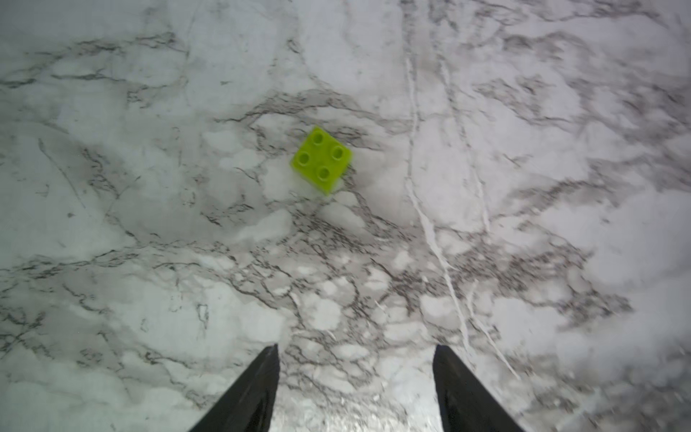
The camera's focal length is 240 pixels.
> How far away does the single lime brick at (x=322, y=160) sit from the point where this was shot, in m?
The camera is 0.161 meters from the single lime brick at (x=322, y=160).
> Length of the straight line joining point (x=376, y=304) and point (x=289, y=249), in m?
It comes to 0.073 meters.
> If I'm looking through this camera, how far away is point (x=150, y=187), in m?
The depth is 0.166 meters.
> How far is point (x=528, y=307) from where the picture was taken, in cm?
Point (x=528, y=307) sits about 18.8 centimeters away.
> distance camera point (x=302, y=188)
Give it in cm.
Looks like 17.6 centimeters.
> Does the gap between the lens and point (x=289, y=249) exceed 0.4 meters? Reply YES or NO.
NO
